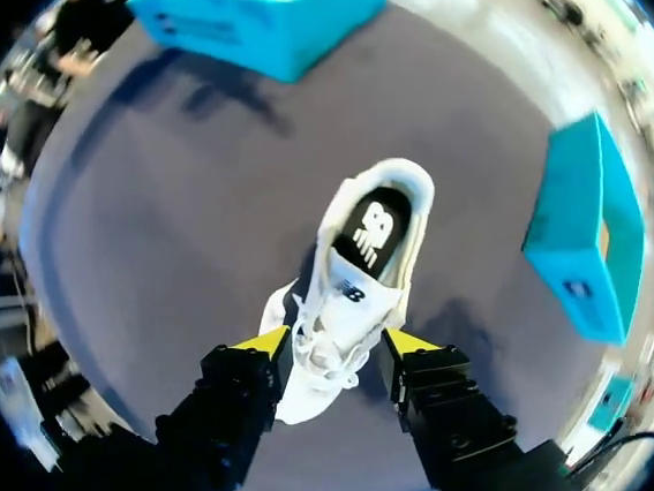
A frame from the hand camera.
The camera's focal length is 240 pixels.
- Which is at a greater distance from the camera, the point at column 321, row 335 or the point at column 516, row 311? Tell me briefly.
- It would be the point at column 516, row 311.
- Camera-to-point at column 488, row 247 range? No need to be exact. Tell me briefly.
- Around 279 mm.
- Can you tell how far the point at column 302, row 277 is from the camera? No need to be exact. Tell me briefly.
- Depth: 266 mm.
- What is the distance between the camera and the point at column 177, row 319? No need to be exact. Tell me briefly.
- 256 mm, roughly.
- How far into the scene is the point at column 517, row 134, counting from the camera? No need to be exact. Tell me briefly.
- Approximately 290 mm.
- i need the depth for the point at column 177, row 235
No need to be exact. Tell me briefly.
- Estimated at 260 mm.
